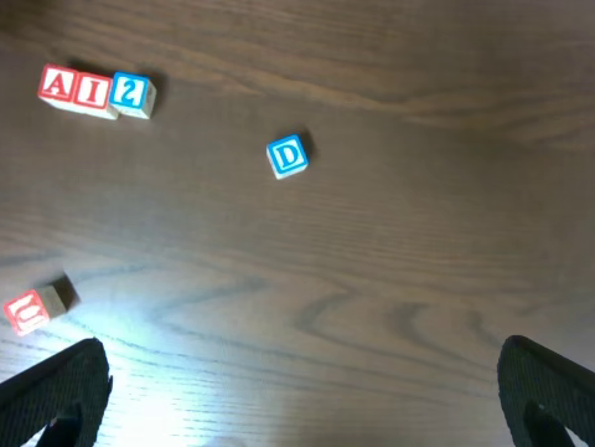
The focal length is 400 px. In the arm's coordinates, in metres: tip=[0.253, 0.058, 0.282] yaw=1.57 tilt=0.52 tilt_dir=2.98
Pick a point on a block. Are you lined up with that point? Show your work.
Block: at (289, 160)
Where the gripper would land: (272, 283)
Offset right in the picture: about 0.015 m
Offset up in the picture: about 0.112 m
Picture right, in the arm's axes = (cos(yaw), sin(yaw)) = (cos(1.57), sin(1.57)) = (0.001, 1.000)
Picture up, in the arm's axes = (-sin(yaw), cos(yaw)) = (-1.000, 0.001)
Move = offset right * picture right + offset up * picture up = 0.015 * (0.001, 1.000) + 0.112 * (-1.000, 0.001) = (-0.112, 0.015) m
New position = tip + move = (0.253, 0.058) + (-0.112, 0.015) = (0.141, 0.073) m
Length of the move = sqrt((-0.112)^2 + 0.015^2) = 0.113 m
Lined up (within 0.02 m)? 0.113 >= 0.02, so no
